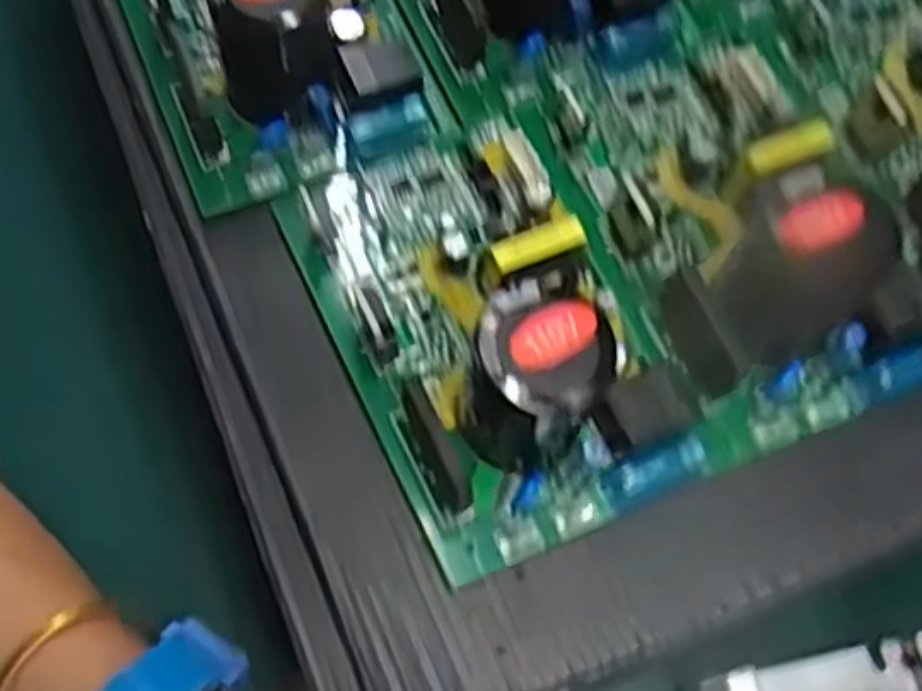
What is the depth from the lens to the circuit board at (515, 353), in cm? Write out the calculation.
Opposite edges: (411, 150), (593, 528)
True size across the line of sight ≈ 9.8 cm
Size in pixels = sqrt((593 - 411)^2 + (528 - 150)^2) = 420 px
Focal length ≈ 1050 px
Distance = focal length * true size / size in pixels = 1050 * 9.8 / 420 = 24.5 cm
